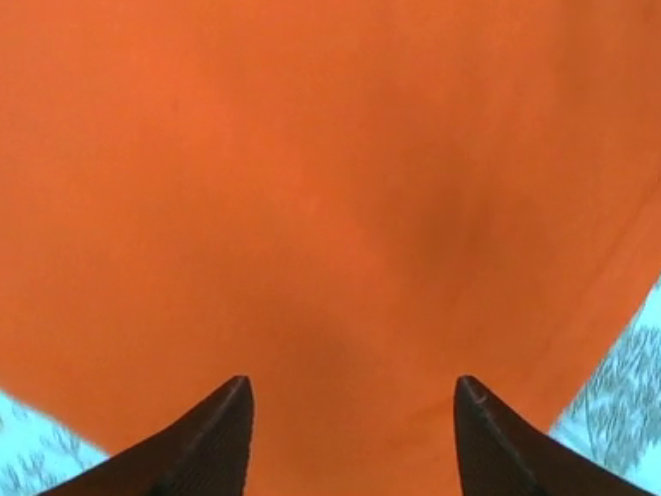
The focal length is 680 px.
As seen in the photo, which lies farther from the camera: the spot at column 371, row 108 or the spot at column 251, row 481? It would be the spot at column 251, row 481.
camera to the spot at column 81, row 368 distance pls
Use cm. Somewhere near 26.5 cm.
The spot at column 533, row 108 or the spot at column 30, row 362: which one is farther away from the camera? The spot at column 30, row 362.
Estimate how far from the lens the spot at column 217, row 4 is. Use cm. Roughly 22.4 cm.
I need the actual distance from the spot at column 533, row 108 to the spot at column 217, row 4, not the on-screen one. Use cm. It's about 10.6 cm.
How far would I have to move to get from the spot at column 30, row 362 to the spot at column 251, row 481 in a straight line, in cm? roughly 10.0 cm
